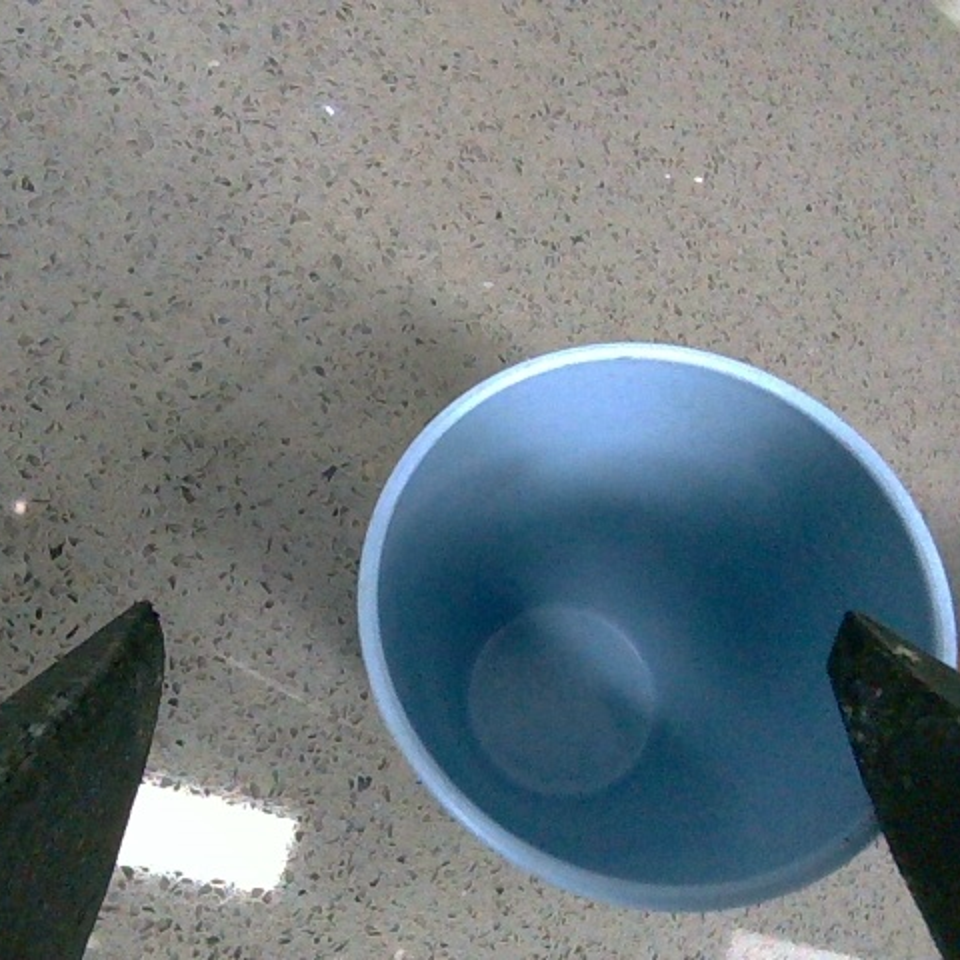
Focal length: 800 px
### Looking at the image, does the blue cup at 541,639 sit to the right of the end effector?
yep

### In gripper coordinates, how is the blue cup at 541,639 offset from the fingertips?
right: 1.9 cm / down: 5.0 cm / forward: 6.2 cm

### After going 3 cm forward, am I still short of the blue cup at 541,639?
yep

